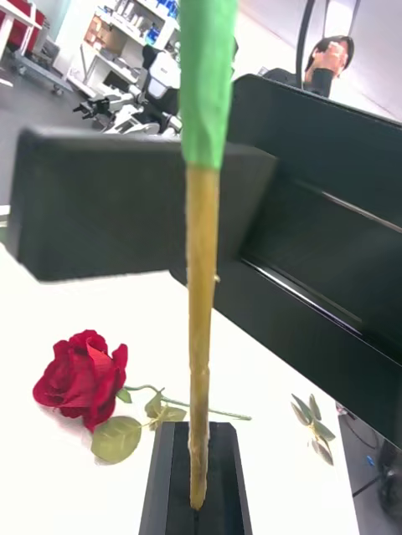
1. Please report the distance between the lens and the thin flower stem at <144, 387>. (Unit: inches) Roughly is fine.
16 in.
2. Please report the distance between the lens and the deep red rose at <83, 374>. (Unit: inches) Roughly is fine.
12 in.
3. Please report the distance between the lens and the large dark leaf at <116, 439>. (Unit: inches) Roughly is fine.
13 in.
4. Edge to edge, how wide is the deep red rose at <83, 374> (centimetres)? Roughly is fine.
7 cm.
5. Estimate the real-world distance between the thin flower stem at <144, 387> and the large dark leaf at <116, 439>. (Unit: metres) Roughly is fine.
0.09 m.
